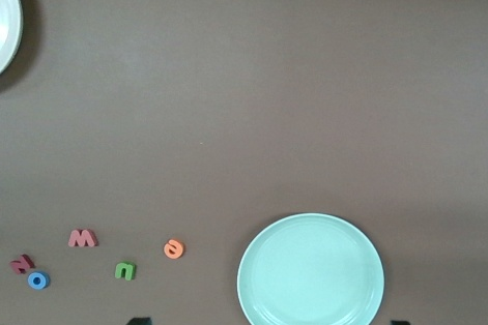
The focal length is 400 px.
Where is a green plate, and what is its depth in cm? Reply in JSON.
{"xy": [310, 283], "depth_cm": 56.2}
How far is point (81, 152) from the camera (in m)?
0.541
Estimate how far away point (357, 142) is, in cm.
53.8
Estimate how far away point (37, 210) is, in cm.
55.3
